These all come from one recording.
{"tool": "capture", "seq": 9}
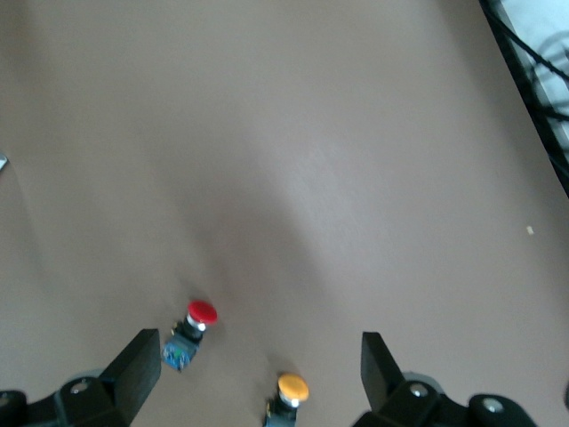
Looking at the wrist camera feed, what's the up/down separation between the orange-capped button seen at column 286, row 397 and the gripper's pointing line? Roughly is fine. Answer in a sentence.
The gripper's vertical error to the orange-capped button seen at column 286, row 397, expressed in its own frame, is 18 cm down.
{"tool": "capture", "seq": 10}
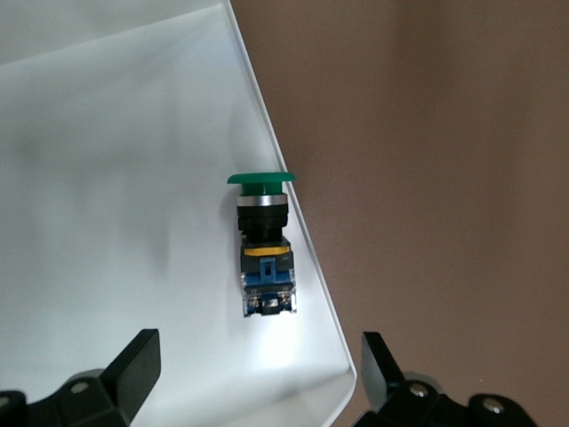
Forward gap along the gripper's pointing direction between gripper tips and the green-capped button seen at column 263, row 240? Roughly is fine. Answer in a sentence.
Looking down the gripper's axis, the fingertips are behind the green-capped button seen at column 263, row 240 by 3 cm.
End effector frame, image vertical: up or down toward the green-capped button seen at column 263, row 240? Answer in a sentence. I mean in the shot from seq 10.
Aiming the end effector at the green-capped button seen at column 263, row 240 requires, in the camera image, a move up.
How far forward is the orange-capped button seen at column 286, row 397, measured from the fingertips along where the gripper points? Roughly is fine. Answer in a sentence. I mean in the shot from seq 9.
The fingertips would draw level with the orange-capped button seen at column 286, row 397 after a forward move of 22 cm.
